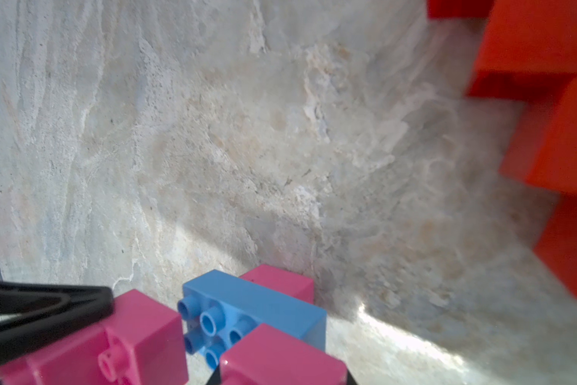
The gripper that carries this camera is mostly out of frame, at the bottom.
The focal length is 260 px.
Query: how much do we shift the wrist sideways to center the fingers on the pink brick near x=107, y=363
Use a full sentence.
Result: The off-center distance of the pink brick near x=107, y=363 from the gripper centerline is 6 centimetres left.
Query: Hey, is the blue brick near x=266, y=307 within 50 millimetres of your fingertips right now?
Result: yep
